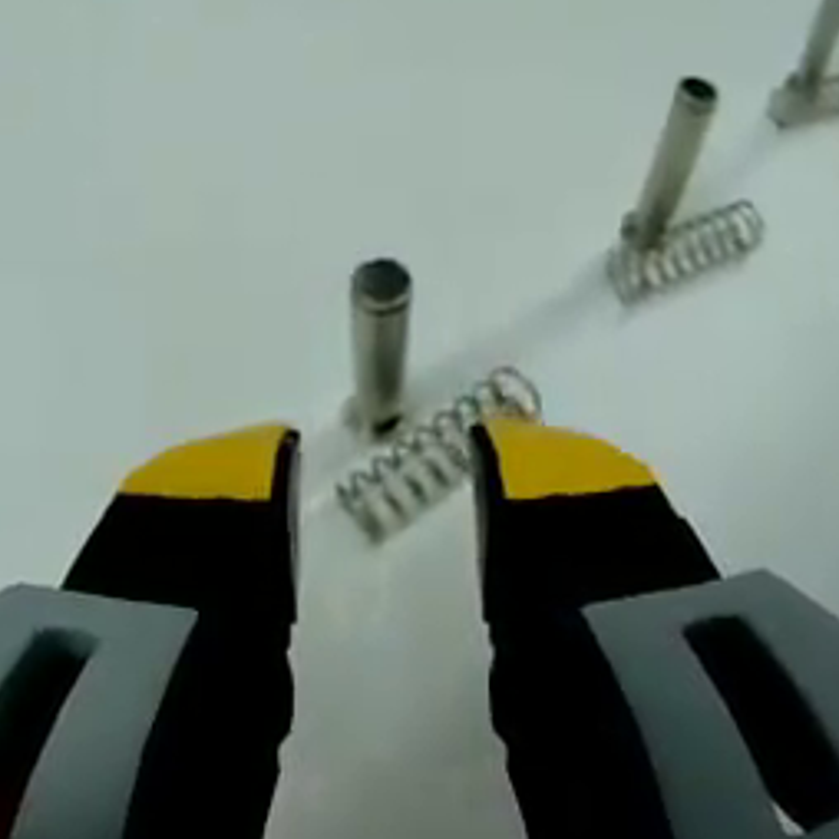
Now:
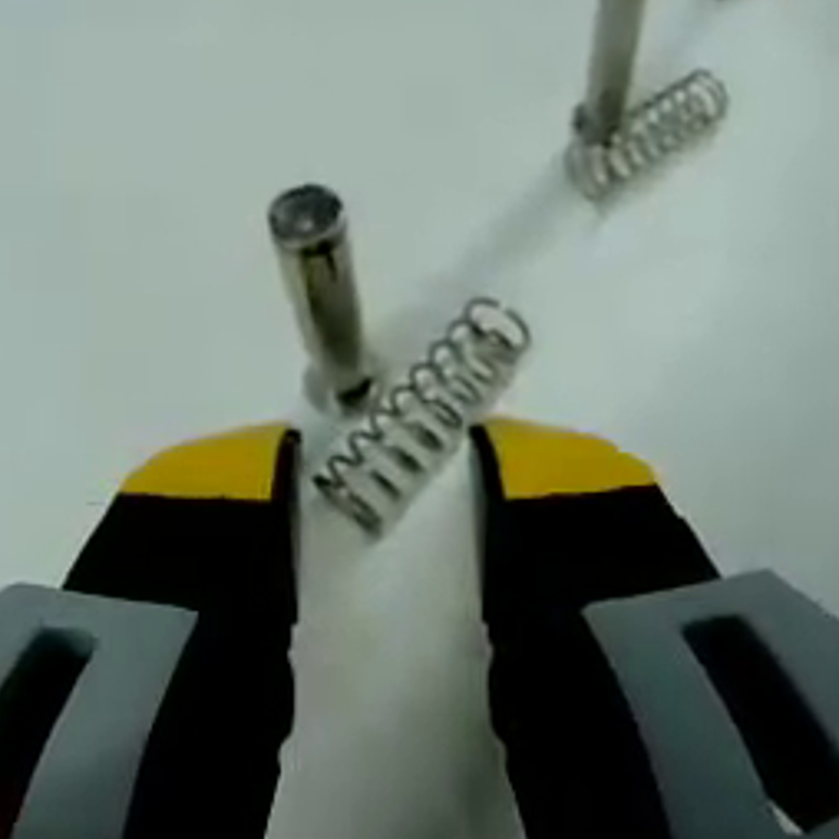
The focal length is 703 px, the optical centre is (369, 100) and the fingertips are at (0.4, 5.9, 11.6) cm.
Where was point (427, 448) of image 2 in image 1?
[435, 483]
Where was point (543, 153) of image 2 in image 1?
[588, 250]
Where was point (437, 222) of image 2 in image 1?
[484, 300]
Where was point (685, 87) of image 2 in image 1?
[727, 214]
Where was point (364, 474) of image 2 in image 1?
[379, 492]
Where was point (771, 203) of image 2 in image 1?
[780, 333]
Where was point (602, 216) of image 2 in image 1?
[630, 316]
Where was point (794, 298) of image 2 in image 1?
[779, 422]
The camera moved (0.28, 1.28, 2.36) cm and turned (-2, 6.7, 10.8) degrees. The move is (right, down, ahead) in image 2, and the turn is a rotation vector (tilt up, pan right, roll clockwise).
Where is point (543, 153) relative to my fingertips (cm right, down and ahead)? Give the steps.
Same point in image 1: (588, 250)
Lens distortion: too large to triangulate
Estimated depth ≈ 18.5 cm
Right of the camera = (x − centre x) × depth / focal length = (543 − 369) × 18.5 / 703 = 4.6 cm
Down from the camera = (y − centre y) × depth / focal length = (153 − 100) × 18.5 / 703 = 1.4 cm
Offset = (right, down, depth) − fingertips = (4.6, 1.4, 18.5) − (0.4, 5.9, 11.6) = (4.2, -4.5, 6.9) cm
Between the fingers? no
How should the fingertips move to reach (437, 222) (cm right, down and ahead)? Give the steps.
Same point in image 1: (484, 300)
Lens distortion: too large to triangulate
Estimated depth ≈ 17.0 cm
Right of the camera = (x − centre x) × depth / focal length = (437 − 369) × 17.0 / 703 = 1.6 cm
Down from the camera = (y − centre y) × depth / focal length = (222 − 100) × 17.0 / 703 = 3.0 cm
Offset = (right, down, depth) − fingertips = (1.6, 3.0, 17.0) − (0.4, 5.9, 11.6) = (1.2, -2.9, 5.4) cm
Between the fingers? no
